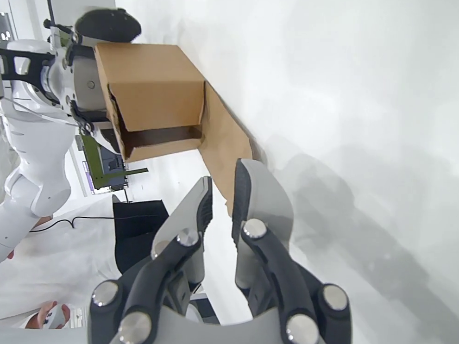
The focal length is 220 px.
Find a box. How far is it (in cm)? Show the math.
Location: (161, 105)
Endpoints: (124, 160), (213, 89)
Size in the image = √((213 − 124)² + (160 − 89)²) = 114 px
Actual size ≈ 9.9 cm
Depth = focal length × actual size ÷ size in the image = 220 × 9.9 ÷ 114 = 19.1 cm
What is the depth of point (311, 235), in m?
0.120
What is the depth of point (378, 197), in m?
0.083
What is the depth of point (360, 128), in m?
0.084
